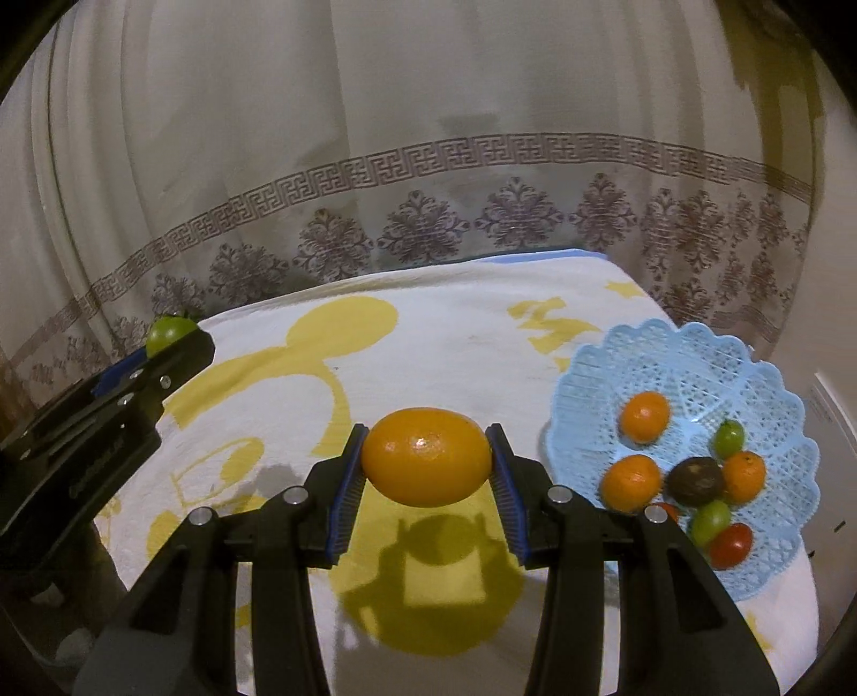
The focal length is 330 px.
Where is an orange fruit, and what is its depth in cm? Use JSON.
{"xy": [427, 455], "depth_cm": 9.6}
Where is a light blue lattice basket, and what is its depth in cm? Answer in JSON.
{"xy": [691, 353], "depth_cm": 20.8}
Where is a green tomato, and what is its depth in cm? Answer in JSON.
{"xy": [167, 330], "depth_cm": 12.4}
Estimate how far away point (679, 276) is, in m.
0.454
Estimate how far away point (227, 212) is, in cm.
45.5
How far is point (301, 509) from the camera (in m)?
0.069
